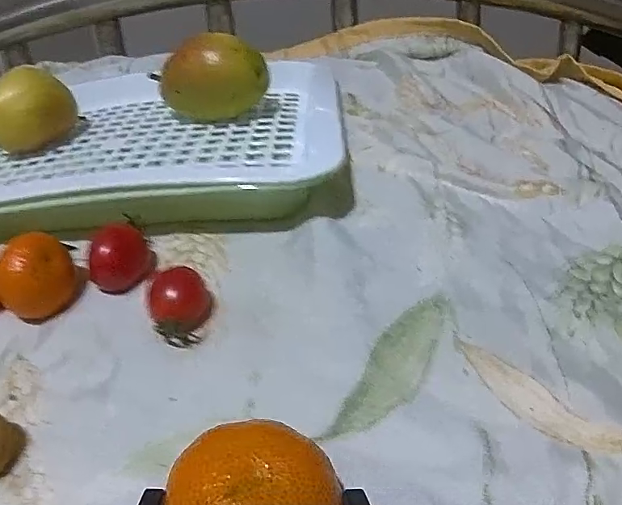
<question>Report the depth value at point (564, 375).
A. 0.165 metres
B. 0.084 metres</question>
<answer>A</answer>
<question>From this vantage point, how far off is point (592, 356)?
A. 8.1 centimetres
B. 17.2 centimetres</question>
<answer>B</answer>
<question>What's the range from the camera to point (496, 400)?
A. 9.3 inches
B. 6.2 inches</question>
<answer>B</answer>
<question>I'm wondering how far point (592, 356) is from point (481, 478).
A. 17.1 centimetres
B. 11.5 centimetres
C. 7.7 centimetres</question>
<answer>C</answer>
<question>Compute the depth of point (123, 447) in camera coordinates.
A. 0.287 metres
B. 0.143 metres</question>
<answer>B</answer>
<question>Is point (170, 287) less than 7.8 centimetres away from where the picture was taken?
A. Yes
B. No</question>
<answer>B</answer>
